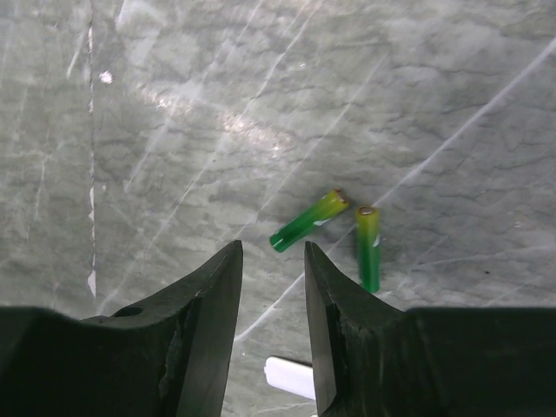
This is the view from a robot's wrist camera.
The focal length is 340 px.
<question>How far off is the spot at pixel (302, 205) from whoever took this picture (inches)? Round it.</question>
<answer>7 in</answer>
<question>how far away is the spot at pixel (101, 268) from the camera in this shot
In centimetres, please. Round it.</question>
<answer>22 cm</answer>
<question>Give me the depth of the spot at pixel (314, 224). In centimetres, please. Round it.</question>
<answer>16 cm</answer>
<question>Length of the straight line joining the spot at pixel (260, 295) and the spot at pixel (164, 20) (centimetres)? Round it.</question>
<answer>15 cm</answer>
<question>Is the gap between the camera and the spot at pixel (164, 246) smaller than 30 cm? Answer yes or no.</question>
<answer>Yes</answer>
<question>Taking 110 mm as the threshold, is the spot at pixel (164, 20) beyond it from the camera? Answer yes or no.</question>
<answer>Yes</answer>
